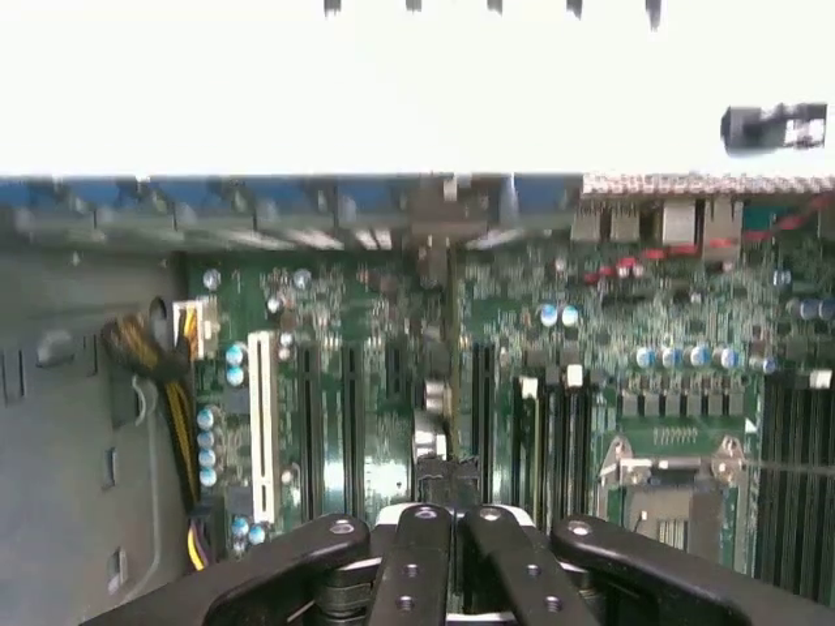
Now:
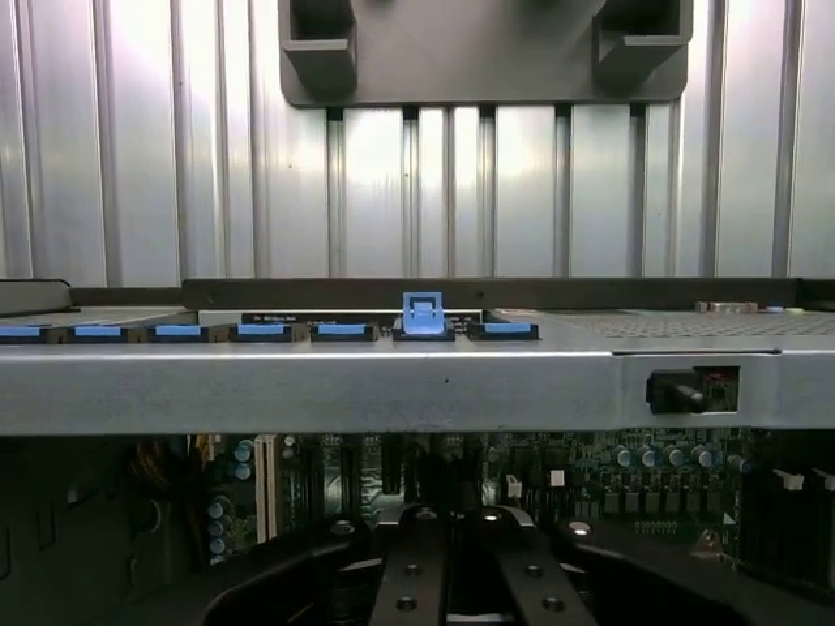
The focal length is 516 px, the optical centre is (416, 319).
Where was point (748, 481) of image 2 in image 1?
[771, 381]
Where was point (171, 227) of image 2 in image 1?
hidden
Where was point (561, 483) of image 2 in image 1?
[578, 381]
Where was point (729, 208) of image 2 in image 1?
hidden
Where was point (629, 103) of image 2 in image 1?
out of view
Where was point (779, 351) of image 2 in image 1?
out of view
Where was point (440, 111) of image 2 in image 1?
out of view
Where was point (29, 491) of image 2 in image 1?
out of view
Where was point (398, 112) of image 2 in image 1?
out of view
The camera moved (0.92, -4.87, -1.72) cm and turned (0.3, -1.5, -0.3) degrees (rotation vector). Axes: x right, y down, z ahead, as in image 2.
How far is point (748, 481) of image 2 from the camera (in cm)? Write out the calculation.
Match in image 1: (771, 381)
Lens distortion: small
With the camera's turn undone = (771, 381) rotated by (-0.3, 1.5, 0.3) degrees = (791, 387)
Disparity in y = 387 − 481 = -94 px
Pixels from centre = 387 − 319 = 68 px
Depth = (focal length × move down − pixels from centre × move ahead) / disparity = (516 × (-4.87) − 68 × (-1.72)) / (-94) = (-2512.92 − (-116.96)) / (-94) = -2395.96 / (-94) = 25.5 cm
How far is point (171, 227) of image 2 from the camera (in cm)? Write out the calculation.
Match in image 1: hidden, so can't triangulate
Estimated depth ≈ 26.7 cm
